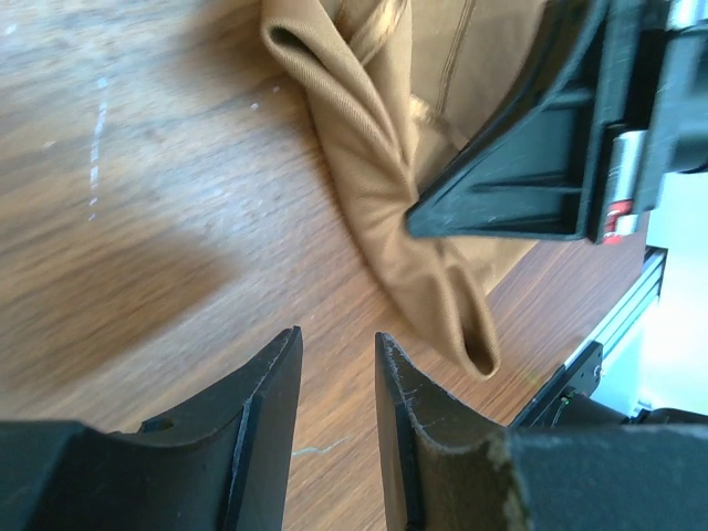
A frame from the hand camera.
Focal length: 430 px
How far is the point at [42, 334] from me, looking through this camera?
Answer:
That's 0.141 m.
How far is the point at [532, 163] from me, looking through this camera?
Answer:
That's 0.193 m.
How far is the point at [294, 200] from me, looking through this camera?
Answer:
That's 0.191 m.
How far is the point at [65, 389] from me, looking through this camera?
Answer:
That's 0.150 m.
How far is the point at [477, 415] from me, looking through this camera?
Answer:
That's 0.080 m.
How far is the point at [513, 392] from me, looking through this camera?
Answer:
That's 0.396 m.
